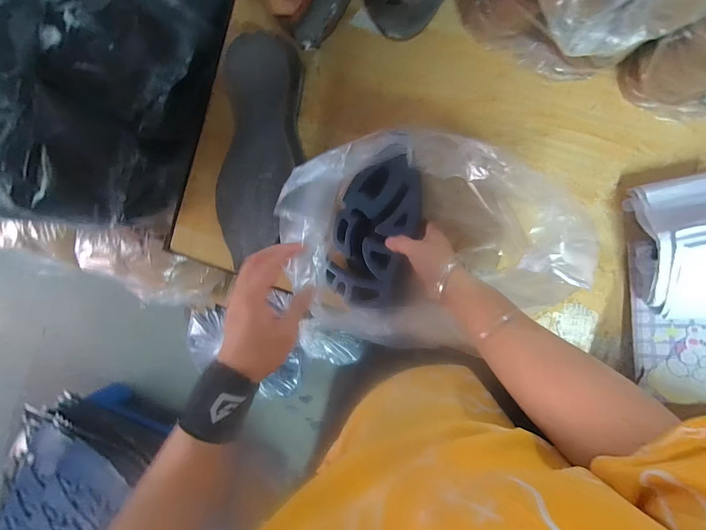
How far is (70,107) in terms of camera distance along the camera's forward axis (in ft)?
1.256

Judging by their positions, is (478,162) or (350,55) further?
(350,55)

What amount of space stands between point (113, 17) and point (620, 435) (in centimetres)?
63.4

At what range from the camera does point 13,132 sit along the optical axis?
1.142ft

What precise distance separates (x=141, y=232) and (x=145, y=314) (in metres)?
1.254

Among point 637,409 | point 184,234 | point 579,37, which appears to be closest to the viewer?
point 637,409

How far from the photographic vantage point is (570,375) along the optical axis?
266 millimetres

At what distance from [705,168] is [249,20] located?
675 mm

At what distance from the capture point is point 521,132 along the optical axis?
0.457 metres

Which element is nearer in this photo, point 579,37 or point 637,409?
point 637,409

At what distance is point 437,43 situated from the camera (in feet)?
1.491

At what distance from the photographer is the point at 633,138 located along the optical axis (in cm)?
43.9

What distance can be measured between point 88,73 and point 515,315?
527mm

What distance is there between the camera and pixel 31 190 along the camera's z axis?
37.9 centimetres

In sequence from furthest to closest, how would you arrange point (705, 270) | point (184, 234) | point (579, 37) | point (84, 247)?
point (84, 247)
point (184, 234)
point (705, 270)
point (579, 37)

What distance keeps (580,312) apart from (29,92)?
2.352 ft

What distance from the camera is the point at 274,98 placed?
44.5 centimetres

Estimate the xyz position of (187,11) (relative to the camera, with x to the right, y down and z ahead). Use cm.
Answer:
(-30.5, -46.9, 60.3)

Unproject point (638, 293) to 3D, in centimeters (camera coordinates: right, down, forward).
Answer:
(38.1, 3.7, 43.6)

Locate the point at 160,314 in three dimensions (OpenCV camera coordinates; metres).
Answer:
(-0.984, 0.253, 1.669)

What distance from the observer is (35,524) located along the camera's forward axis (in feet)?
3.485

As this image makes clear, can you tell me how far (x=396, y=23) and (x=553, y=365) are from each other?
1.462 feet

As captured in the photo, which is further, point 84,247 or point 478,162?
point 84,247
